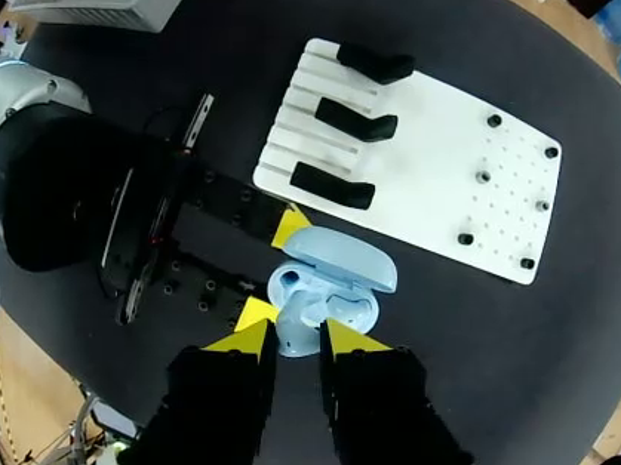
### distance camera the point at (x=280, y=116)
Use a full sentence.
The point at (x=280, y=116) has a depth from the camera of 10.5 in.

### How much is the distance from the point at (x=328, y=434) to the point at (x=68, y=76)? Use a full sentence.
As the crow flies, the point at (x=328, y=434) to the point at (x=68, y=76) is 21.4 in.

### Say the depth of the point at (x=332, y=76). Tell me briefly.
The point at (x=332, y=76) is at a depth of 10.4 in.

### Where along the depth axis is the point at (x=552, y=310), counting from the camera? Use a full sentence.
The distance between the lens and the point at (x=552, y=310) is 10.5 in.

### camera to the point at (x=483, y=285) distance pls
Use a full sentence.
The point at (x=483, y=285) lies at roughly 10.6 in from the camera.

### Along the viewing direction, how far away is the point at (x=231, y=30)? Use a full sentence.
The picture puts the point at (x=231, y=30) at a depth of 10.8 in.

